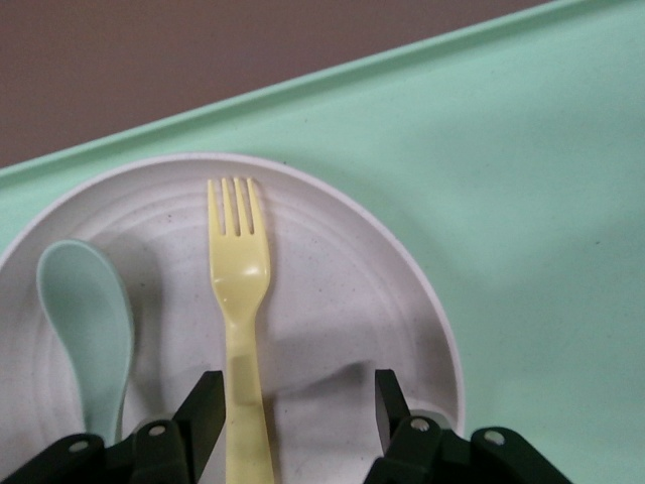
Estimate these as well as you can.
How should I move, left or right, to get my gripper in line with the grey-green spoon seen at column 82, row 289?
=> left
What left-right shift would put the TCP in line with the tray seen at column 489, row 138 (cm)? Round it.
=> 8 right
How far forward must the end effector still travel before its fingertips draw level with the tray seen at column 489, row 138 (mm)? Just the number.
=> 13
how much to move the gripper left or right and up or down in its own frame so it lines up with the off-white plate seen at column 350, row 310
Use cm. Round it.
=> 2 right, then 3 up
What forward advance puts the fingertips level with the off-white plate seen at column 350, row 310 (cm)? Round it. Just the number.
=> 1
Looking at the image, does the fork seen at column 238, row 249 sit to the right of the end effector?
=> Nope.
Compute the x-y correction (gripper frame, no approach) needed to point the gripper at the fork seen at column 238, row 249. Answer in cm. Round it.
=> 3 left, then 6 up
